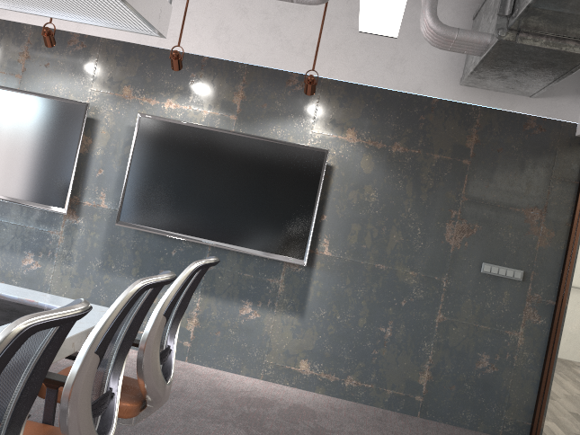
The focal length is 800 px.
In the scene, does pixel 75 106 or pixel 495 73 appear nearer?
pixel 495 73

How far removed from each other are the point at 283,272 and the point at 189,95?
5.51ft

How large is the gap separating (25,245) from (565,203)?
4.46m

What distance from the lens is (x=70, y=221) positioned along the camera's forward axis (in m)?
6.72

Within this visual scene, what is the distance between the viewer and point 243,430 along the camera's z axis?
16.9 feet

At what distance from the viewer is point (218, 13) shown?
6615 mm

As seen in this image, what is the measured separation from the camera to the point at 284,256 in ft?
21.2

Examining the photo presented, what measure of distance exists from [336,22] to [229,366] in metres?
2.98

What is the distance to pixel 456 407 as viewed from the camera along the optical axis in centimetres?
649

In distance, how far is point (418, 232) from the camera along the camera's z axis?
650cm

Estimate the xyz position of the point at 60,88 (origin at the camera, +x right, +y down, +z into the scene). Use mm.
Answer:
(-1974, -1110, 6723)

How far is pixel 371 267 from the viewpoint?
6.53 meters

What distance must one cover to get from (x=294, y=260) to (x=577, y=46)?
2831 mm

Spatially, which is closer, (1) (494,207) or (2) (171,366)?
(2) (171,366)

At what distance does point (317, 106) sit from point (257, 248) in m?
1.27

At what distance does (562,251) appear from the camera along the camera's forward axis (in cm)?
642

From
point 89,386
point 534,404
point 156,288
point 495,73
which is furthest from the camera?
point 534,404

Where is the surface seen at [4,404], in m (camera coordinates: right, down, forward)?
(-0.74, 0.48, 2.04)

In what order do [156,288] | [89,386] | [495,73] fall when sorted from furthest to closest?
[495,73]
[156,288]
[89,386]

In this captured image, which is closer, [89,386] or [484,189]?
[89,386]

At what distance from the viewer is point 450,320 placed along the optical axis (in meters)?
6.49

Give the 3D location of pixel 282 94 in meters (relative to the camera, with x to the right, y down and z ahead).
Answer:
(-0.06, -1.02, 6.58)

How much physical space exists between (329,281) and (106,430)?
383cm
